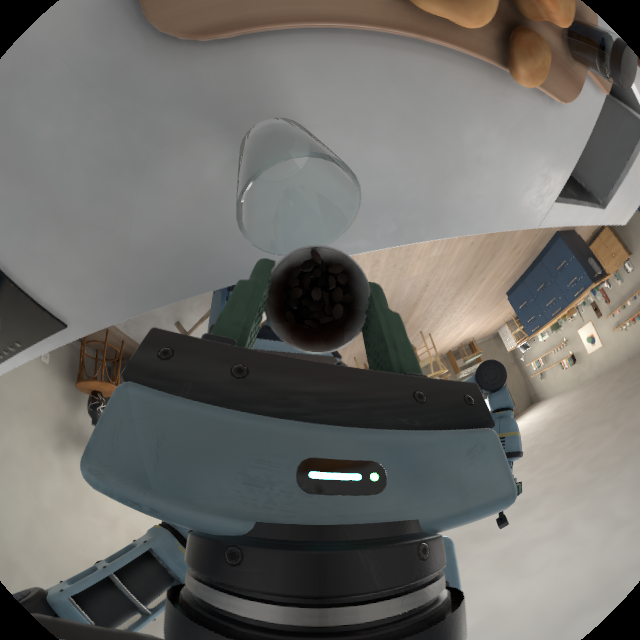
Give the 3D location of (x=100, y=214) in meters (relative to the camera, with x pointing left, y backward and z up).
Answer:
(0.209, -0.156, 0.100)

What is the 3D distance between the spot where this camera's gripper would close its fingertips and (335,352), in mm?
561

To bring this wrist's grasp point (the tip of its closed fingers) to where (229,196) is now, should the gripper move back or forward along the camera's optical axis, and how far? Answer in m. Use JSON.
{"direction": "forward", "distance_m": 0.051}

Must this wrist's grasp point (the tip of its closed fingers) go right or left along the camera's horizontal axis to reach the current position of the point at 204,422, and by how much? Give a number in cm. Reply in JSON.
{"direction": "left", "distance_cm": 2.3}

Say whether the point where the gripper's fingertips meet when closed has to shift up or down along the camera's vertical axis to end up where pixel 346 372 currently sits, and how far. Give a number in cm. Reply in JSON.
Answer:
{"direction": "down", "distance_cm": 3.6}

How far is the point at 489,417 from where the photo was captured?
0.064 metres

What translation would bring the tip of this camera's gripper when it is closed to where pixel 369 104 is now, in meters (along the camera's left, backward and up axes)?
(-0.043, -0.002, 0.161)

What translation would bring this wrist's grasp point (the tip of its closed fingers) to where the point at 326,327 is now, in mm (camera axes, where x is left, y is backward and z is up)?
(-5, -8, -27)

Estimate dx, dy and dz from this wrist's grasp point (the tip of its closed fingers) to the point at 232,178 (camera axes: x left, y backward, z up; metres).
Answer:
(0.077, -0.036, 0.104)

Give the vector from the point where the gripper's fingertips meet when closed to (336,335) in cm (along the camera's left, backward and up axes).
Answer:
(-1.1, 0.5, -3.1)

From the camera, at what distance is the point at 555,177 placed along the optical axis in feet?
0.810

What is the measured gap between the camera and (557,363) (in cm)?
410.4

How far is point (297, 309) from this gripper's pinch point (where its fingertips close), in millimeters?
22

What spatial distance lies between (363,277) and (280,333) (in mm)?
55

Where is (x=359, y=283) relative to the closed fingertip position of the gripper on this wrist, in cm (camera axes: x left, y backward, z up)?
(-2.4, 1.0, -0.1)

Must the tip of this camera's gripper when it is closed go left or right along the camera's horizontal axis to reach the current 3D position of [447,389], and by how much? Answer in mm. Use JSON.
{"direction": "right", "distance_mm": 42}

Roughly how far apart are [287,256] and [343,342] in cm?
5.6

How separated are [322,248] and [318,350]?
5.6 cm

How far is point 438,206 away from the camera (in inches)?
11.06

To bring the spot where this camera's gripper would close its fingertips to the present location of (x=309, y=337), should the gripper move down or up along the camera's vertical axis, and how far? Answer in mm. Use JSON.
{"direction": "down", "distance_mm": 32}
